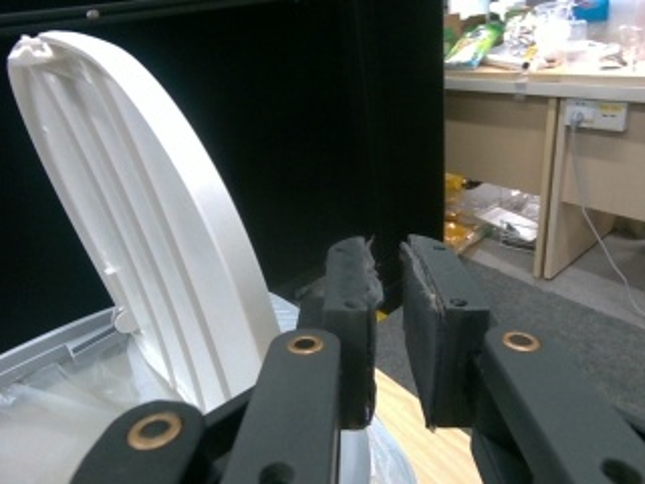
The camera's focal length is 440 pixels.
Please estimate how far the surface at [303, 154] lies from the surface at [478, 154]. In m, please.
0.83 metres
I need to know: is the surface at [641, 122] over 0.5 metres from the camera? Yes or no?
yes
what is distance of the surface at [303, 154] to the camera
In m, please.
1.08 metres
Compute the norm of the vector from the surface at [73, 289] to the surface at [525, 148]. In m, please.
1.36 metres
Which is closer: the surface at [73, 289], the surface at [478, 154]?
the surface at [73, 289]
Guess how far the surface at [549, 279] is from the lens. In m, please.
1.59 metres
